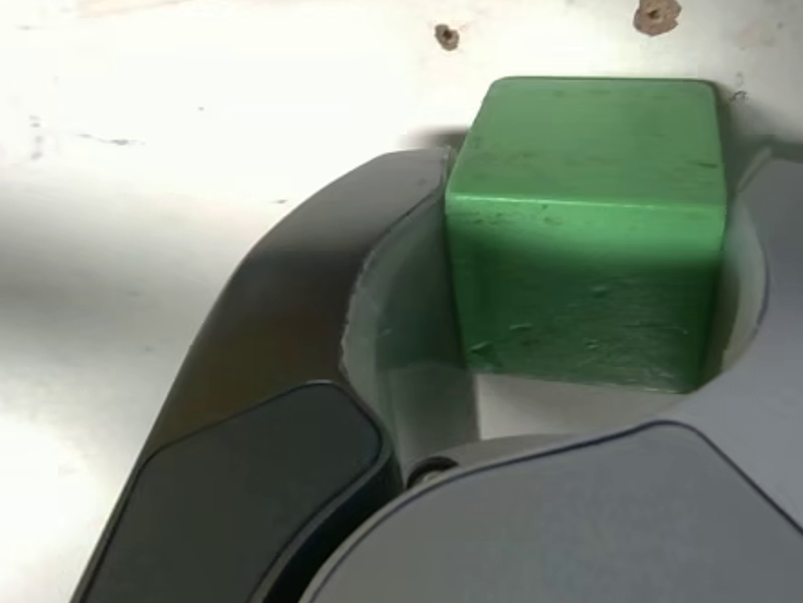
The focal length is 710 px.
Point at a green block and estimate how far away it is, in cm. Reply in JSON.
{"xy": [587, 193], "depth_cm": 10.1}
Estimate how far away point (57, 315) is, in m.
0.222
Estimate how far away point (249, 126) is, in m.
0.159
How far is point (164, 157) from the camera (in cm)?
17.1
